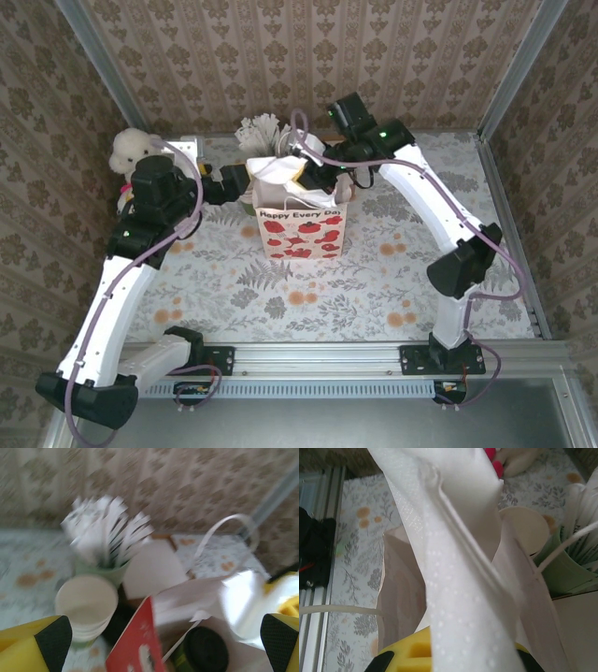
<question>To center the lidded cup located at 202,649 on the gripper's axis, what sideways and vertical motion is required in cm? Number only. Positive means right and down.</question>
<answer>6.9, 23.2</answer>
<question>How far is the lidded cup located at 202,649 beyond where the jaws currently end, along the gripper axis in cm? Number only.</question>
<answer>16.3</answer>
